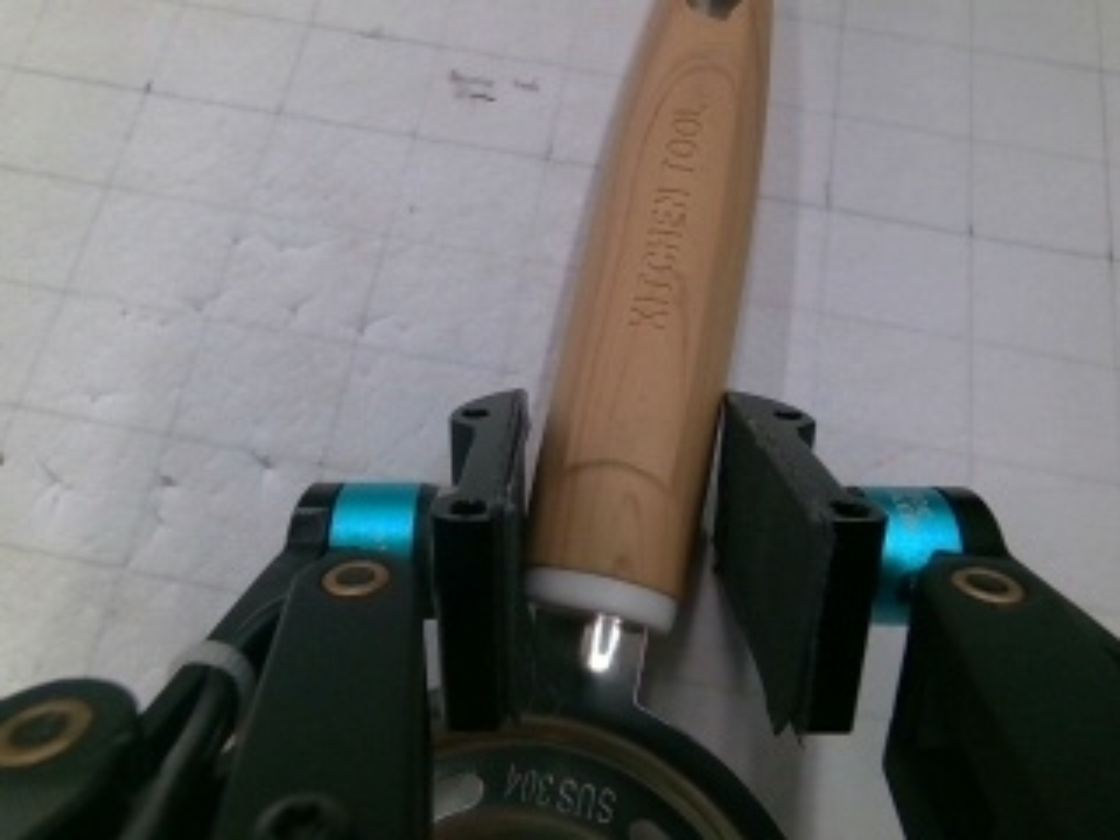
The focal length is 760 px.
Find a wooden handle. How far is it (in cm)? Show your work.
Location: (649, 334)
Edges: (580, 288), (735, 319)
Size in the image = sqrt((735 - 580)^2 + (319 - 288)^2) = 158 px
True size ≈ 2.0 cm
Distance from the camera = focal length * true size / size in the image = 760 * 2.0 / 158 = 9.6 cm
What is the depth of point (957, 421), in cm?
11.7
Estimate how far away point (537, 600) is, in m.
0.082
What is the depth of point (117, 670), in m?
0.103
